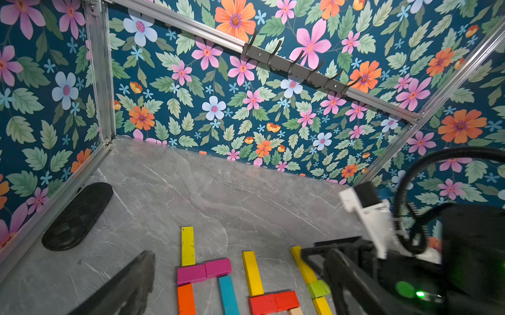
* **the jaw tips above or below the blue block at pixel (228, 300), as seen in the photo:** above
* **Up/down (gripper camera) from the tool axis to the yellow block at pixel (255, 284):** down
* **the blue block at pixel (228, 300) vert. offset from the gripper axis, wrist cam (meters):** down by 0.323
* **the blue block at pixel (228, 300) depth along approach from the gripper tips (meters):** 0.140
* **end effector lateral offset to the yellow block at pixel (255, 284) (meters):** right by 0.026
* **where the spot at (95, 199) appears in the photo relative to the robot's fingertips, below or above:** above
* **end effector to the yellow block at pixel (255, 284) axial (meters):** 0.175
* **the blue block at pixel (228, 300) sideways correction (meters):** left by 0.031
